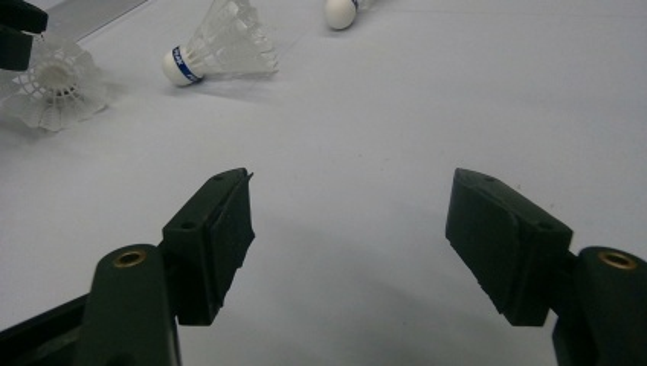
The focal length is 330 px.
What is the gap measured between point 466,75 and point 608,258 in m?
0.168

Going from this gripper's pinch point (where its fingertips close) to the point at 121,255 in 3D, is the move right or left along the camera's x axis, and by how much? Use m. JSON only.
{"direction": "left", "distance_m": 0.049}

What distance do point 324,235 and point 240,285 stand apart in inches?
1.59

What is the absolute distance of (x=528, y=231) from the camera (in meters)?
0.069

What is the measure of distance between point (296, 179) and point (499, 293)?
11.1cm

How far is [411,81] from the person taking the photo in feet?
0.693

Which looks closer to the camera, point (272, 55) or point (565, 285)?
point (565, 285)

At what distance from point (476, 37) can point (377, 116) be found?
0.366 ft

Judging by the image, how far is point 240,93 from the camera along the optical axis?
0.759 ft

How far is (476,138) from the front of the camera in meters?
0.170

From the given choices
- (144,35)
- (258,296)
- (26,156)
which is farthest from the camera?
(144,35)

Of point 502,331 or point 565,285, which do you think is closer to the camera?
point 565,285

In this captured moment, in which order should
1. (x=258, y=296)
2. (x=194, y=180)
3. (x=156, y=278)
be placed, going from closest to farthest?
(x=156, y=278) → (x=258, y=296) → (x=194, y=180)

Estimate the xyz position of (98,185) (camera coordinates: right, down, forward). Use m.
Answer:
(-0.130, 0.001, 0.190)

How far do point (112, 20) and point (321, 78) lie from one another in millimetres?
302

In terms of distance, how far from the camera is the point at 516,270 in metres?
0.072

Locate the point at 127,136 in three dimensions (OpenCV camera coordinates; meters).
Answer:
(-0.130, -0.031, 0.219)

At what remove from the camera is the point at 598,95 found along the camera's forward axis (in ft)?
0.590

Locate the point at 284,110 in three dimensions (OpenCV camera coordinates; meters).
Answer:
(-0.024, -0.046, 0.211)

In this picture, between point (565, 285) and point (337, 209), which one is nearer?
point (565, 285)

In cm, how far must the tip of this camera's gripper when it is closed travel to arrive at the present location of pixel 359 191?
4.7

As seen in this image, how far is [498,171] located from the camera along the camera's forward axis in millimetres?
155

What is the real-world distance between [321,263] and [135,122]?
0.576ft

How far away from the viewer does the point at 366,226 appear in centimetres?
14.5

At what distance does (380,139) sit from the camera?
0.180 meters

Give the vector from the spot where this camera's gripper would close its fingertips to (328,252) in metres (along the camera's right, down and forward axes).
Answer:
(-0.006, 0.023, 0.027)

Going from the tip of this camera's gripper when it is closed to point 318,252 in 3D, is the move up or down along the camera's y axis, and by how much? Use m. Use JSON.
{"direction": "down", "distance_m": 0.023}
